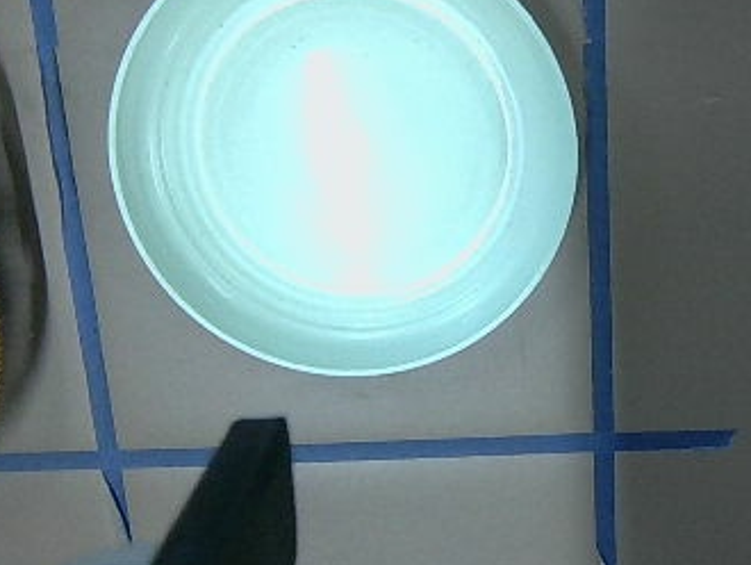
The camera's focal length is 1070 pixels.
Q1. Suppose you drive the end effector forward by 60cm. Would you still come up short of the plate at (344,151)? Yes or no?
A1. no

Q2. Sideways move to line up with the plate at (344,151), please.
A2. 10.0cm to the left

